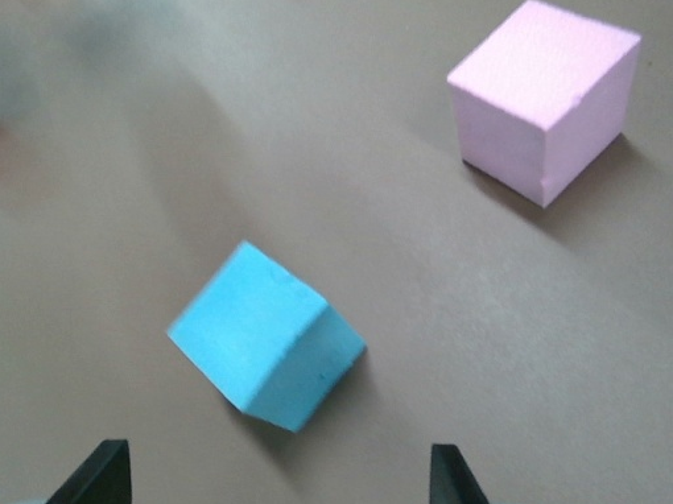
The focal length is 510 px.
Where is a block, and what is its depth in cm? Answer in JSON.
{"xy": [540, 94], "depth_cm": 22.7}
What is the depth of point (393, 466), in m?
0.243
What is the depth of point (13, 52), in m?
0.602
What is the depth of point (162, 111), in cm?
43.6
